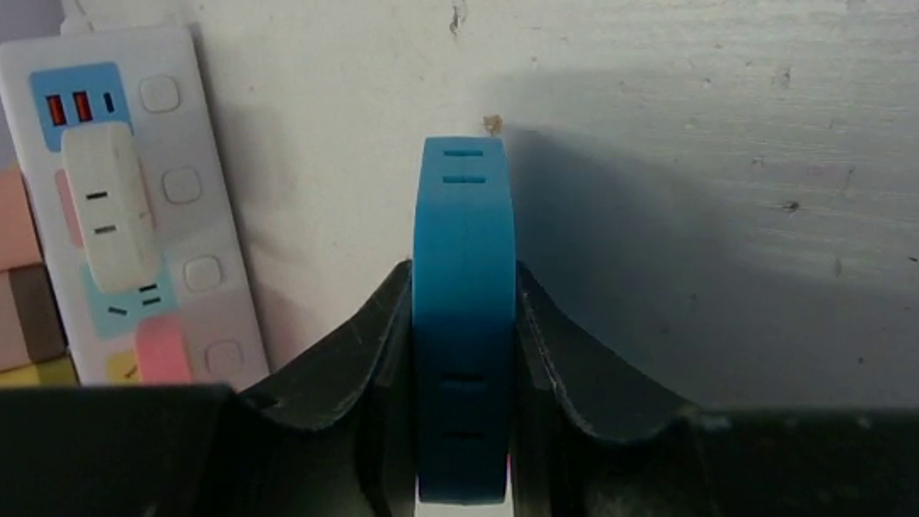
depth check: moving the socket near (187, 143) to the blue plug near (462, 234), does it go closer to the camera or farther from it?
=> Closer.
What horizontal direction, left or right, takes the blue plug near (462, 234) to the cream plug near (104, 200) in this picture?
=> Left.
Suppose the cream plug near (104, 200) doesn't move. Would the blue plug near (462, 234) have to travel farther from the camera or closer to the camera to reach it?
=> Farther.
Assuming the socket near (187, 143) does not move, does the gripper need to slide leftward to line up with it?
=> Yes.
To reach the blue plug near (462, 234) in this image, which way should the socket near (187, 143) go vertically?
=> Down.
